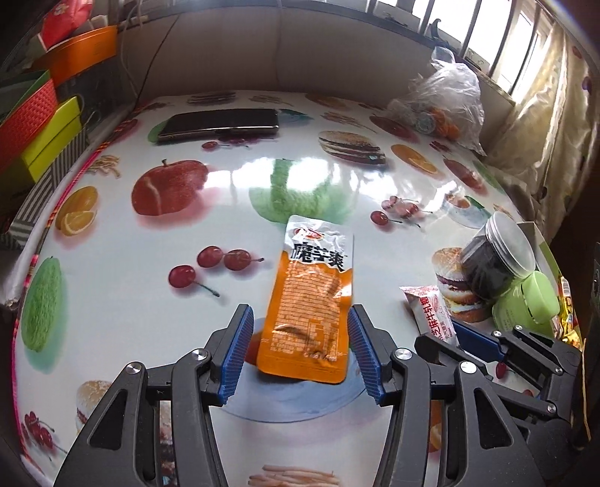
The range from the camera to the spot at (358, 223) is 197 mm.
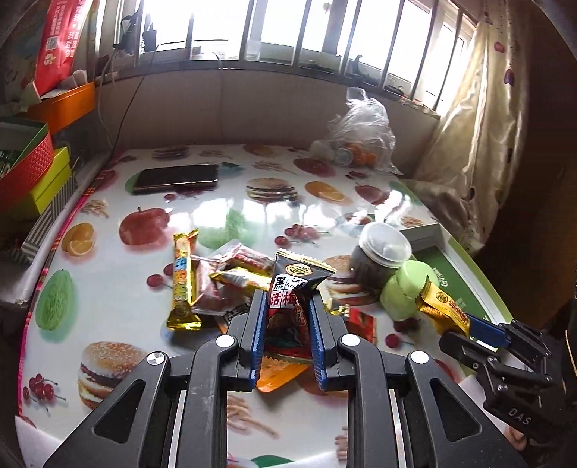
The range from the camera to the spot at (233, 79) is 468 mm.
